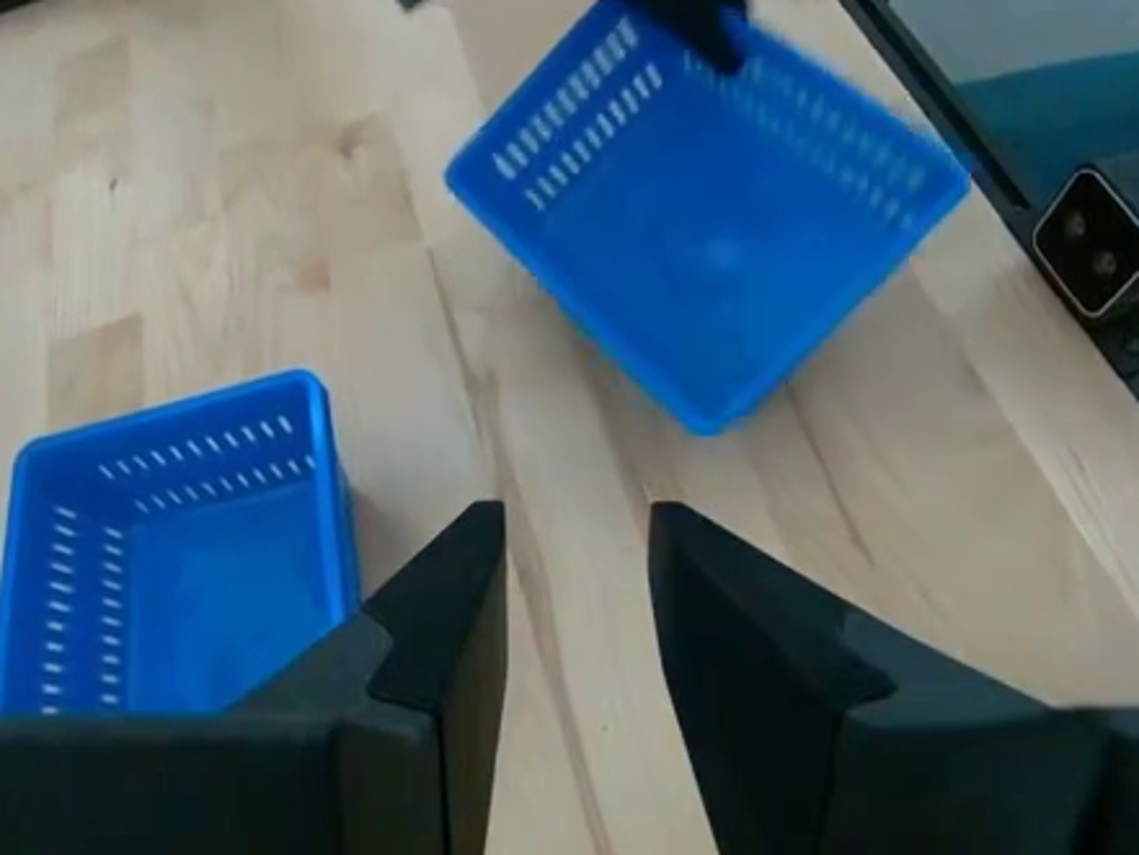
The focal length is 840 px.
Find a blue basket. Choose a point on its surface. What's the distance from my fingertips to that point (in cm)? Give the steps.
Where the fingertips would meet: pixel (580, 544), depth: about 11.0 cm
Blue basket: pixel (176, 559), depth: about 32.7 cm
Forward = object depth - fingertip depth = 32.7 - 11.0 = 21.7 cm
Right of the fingertips: about -13.8 cm
Down from the fingertips: about 4.4 cm
Straight-line distance = sqrt(forward^2 + right^2 + down^2) = sqrt(21.7^2 + (-13.8)^2 + 4.4^2) = 26.1 cm
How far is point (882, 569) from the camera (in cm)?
28.3
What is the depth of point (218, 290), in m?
0.394
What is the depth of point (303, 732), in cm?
3.5
